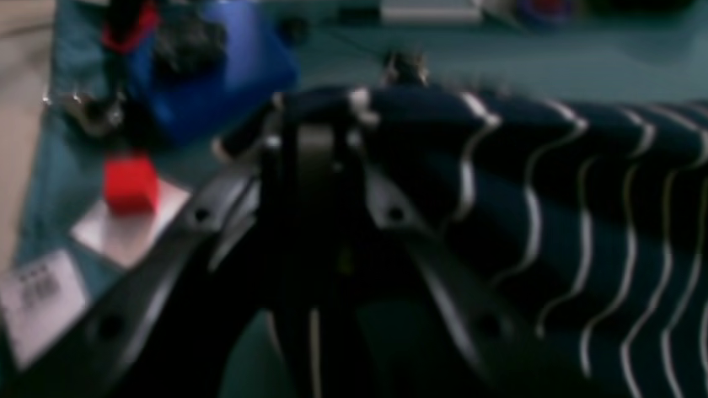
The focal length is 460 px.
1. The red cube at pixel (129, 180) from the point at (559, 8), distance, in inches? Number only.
17.4
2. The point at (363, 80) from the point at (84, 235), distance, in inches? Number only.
10.4
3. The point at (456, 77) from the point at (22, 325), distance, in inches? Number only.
15.4
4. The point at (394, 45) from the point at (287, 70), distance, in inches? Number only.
4.7
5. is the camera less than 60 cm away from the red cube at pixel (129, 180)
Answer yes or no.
Yes.
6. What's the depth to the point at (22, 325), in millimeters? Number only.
268
